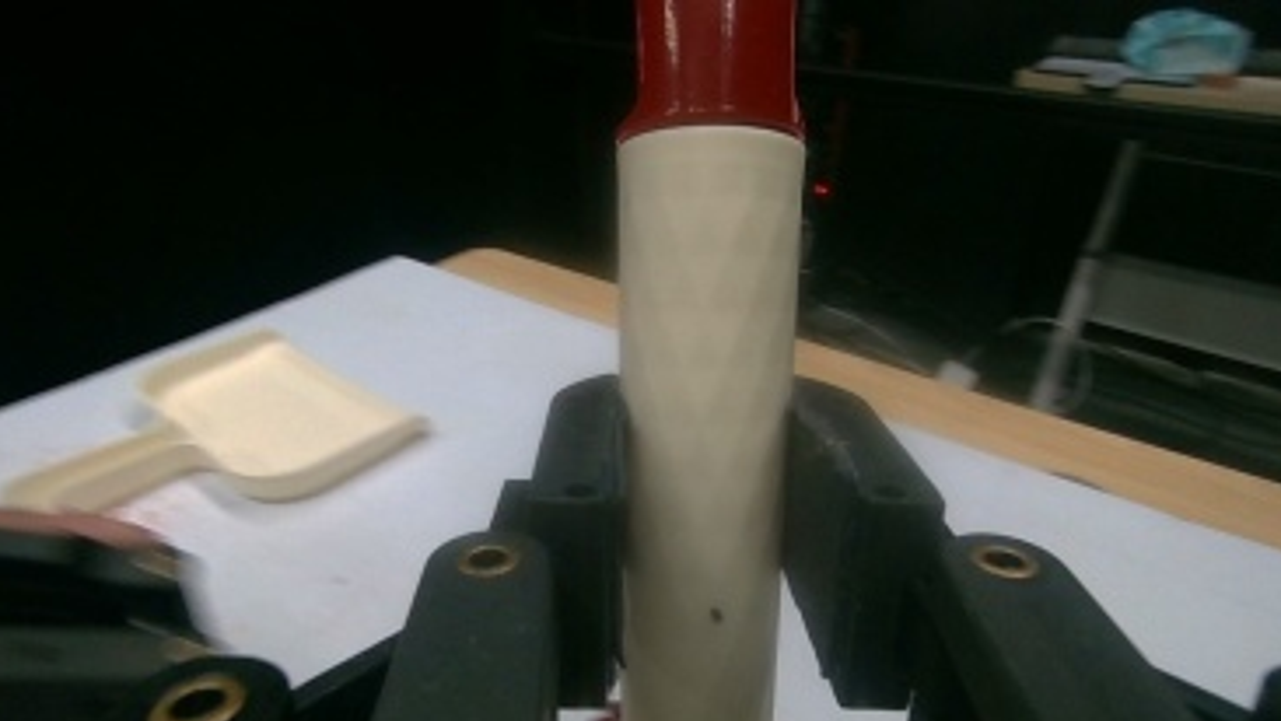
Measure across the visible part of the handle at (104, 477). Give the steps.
True size ≈ 3.1 cm
Opposite edges: (94, 449), (115, 505)
Size in the image = √((115 - 94)² + (505 - 449)²) = 60 px
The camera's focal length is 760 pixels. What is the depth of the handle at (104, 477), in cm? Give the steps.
Depth = focal length × true size / size in the image = 760 × 3.1 / 60 = 39.3 cm
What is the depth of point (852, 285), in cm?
202.0
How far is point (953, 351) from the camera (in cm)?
181.5
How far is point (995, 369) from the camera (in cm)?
171.2
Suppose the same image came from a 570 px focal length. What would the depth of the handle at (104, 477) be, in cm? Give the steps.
Depth = focal length × true size / size in the image = 570 × 3.1 / 60 = 29.4 cm
